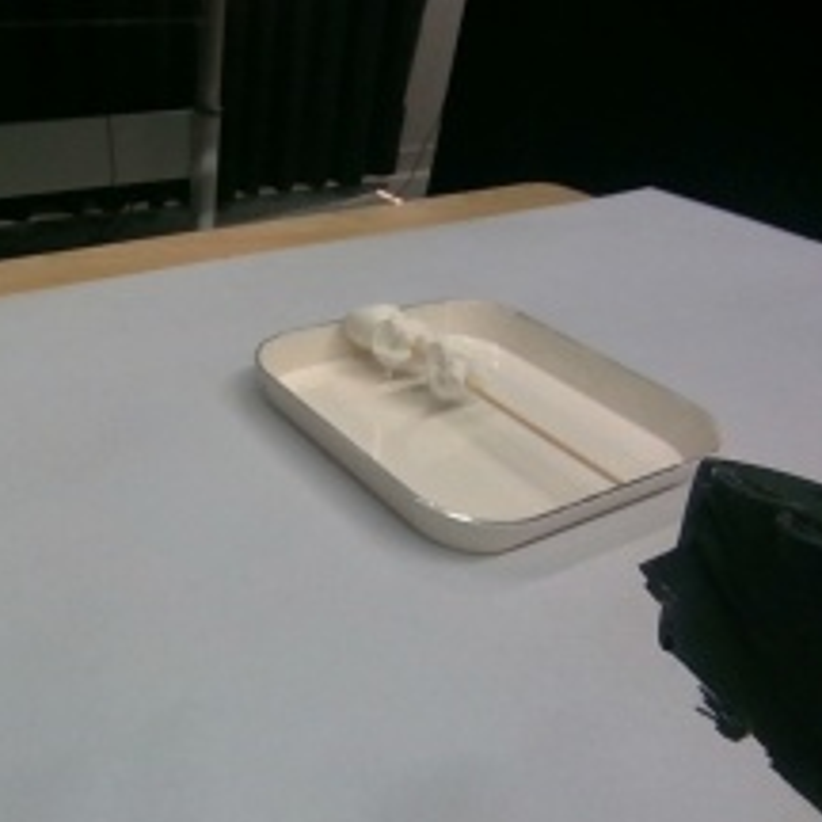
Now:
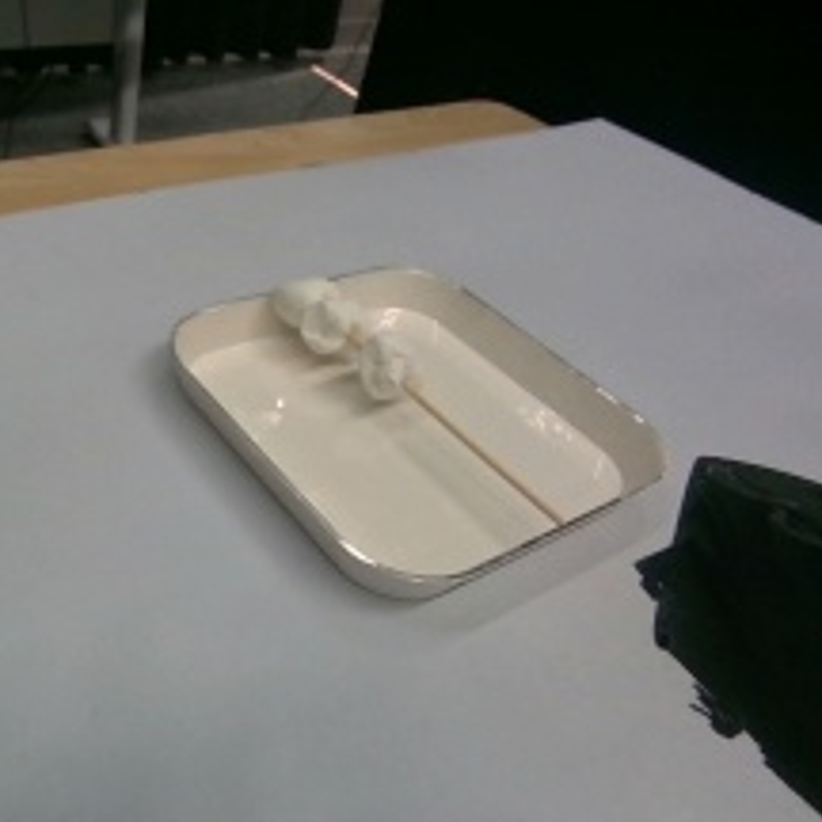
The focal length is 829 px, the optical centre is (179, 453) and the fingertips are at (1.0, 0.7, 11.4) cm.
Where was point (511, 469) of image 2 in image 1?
[577, 447]
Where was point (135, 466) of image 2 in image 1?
[227, 456]
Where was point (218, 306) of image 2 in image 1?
[296, 331]
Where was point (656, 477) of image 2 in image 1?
[713, 446]
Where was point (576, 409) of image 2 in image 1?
[634, 400]
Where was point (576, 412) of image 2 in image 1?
[634, 403]
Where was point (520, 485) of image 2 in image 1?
[584, 462]
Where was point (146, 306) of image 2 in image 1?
[232, 341]
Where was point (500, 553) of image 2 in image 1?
[568, 504]
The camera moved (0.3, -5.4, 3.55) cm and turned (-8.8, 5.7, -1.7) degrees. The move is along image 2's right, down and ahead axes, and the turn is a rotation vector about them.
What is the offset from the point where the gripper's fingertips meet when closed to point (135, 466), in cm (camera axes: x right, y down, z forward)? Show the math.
In image 1: (227, 456)
Lens distortion: small
With the camera's turn undone = (227, 456) rotated by (8.8, -5.7, 1.7) degrees = (146, 328)
Shift in y = 328 - 466 = -138 px
Pixels from centre = 328 - 453 = -125 px
Depth = (focal length × move down - pixels from centre × move ahead) / shift = (829 × (-5.4) - (-125) × 3.55) / (-138) = (-4476.6 - (-443.75)) / (-138) = -4032.85 / (-138) = 29.2 cm
Right of the camera = (x - centre x) × depth / focal length = (135 - 179) × 29.2 / 829 = -1.5 cm
Down from the camera = (y - centre y) × depth / focal length = (466 - 453) × 29.2 / 829 = 0.5 cm
From the fingertips = (right, down, depth) - fingertips = (-1.5, 0.5, 29.2) - (1.0, 0.7, 11.4) = (-2.5, -0.2, 17.8) cm
Would closing now pinch that exact spot? no
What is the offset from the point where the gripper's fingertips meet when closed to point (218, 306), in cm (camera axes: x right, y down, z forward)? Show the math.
In image 1: (296, 331)
Lens distortion: small
With the camera's turn undone = (296, 331) rotated by (8.8, -5.7, 1.7) degrees = (221, 201)
Shift in y = 201 - 306 = -105 px
Pixels from centre = 201 - 453 = -252 px
Depth = (focal length × move down - pixels from centre × move ahead) / shift = (829 × (-5.4) - (-252) × 3.55) / (-105) = (-4476.6 - (-894.6)) / (-105) = -3582 / (-105) = 34.1 cm
Right of the camera = (x - centre x) × depth / focal length = (218 - 179) × 34.1 / 829 = 1.6 cm
Down from the camera = (y - centre y) × depth / focal length = (306 - 453) × 34.1 / 829 = -6.0 cm
From the fingertips = (right, down, depth) - fingertips = (1.6, -6.0, 34.1) - (1.0, 0.7, 11.4) = (0.6, -6.7, 22.7) cm
Would closing now pinch that exact spot? no
